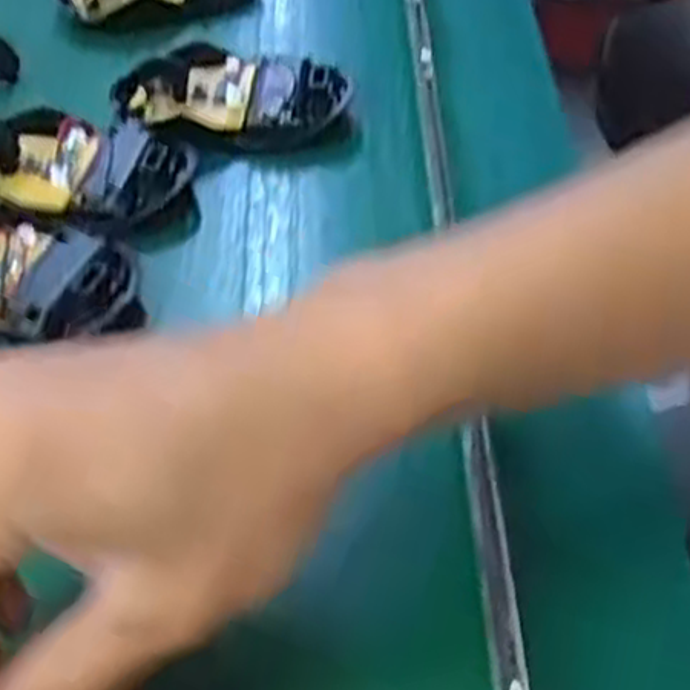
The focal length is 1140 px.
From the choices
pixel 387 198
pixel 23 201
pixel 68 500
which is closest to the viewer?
pixel 68 500

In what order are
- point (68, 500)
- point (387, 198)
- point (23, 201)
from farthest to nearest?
point (387, 198), point (23, 201), point (68, 500)

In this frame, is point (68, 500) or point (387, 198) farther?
point (387, 198)

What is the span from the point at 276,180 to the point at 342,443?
0.234 meters

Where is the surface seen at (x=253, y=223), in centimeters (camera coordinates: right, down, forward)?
(-3.5, -4.6, 43.9)

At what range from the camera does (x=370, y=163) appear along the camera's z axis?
0.468 meters

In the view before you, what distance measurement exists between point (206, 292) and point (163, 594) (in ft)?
0.646

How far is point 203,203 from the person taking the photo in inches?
17.17

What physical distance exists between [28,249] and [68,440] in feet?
0.626

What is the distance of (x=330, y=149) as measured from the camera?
1.514 feet

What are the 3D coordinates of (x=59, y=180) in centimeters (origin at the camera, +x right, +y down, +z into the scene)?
(-10.5, -6.0, 42.4)

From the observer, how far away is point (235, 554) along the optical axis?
0.771 feet

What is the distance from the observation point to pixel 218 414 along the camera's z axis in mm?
229

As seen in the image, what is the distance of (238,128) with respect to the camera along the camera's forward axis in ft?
1.491

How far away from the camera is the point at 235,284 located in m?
0.425

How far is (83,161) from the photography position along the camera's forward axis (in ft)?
1.427

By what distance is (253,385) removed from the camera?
23.1cm

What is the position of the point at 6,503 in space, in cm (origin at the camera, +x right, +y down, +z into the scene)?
(-6.6, 3.1, 22.2)

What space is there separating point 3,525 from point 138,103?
0.277m

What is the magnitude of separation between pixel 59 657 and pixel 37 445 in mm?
47

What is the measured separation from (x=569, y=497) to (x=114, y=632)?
146 mm

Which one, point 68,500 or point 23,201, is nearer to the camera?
point 68,500

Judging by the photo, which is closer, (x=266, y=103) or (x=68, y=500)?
(x=68, y=500)
